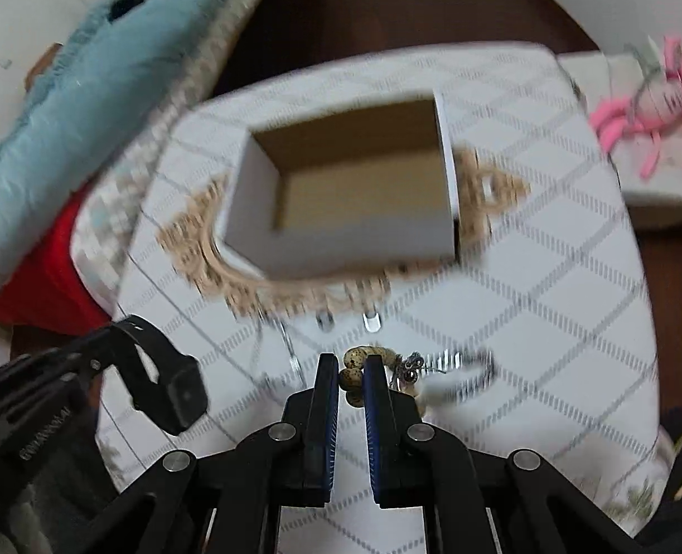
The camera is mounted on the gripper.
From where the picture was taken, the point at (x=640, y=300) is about 0.20 meters away.
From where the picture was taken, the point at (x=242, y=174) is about 0.29 meters away.
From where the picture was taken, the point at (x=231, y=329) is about 0.31 meters away.
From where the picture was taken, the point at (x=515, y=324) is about 0.24 meters away.
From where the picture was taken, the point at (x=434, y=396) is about 0.24 meters away.
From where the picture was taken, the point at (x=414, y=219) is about 0.21 meters away.
